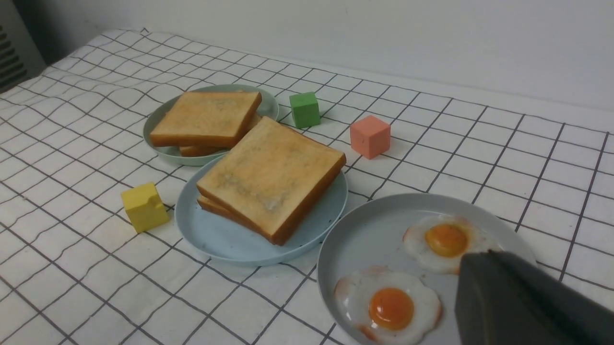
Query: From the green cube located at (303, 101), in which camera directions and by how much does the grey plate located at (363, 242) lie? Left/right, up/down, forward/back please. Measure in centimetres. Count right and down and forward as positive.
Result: 6.3, 16.9, -16.3
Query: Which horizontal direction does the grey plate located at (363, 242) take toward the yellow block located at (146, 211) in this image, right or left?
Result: left
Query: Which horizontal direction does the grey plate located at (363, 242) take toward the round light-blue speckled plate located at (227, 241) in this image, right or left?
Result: left
